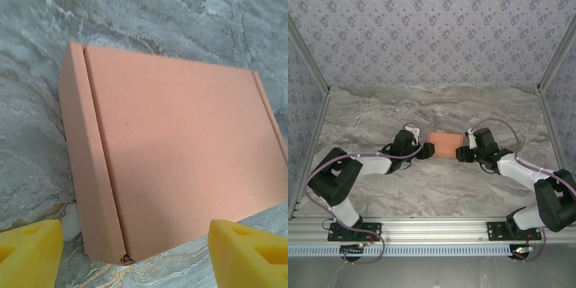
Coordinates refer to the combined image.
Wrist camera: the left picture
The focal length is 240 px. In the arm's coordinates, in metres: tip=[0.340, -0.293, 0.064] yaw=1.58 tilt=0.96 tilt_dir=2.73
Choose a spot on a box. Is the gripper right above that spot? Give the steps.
Box: pixel (176, 149)
Going straight down, the gripper lands at: (129, 233)
Gap right in the image ≈ 0.026 m
Gap up in the image ≈ 0.041 m
Image right, in the arm's axes = (cos(yaw), sin(yaw)) = (cos(1.58), sin(1.58)) = (-0.009, 1.000)
Image up, in the arm's axes = (-sin(yaw), cos(yaw)) = (-1.000, -0.009)
Move = gap right × image right + gap up × image up = 0.026 × (-0.009, 1.000) + 0.041 × (-1.000, -0.009) = (-0.041, 0.026) m
New position = tip + move = (0.340, -0.293) + (-0.041, 0.026) = (0.299, -0.267) m
Distance to move = √((-0.041)² + 0.026²) = 0.049 m
Lined up (within 0.02 m)? 0.049 ≥ 0.02, so no
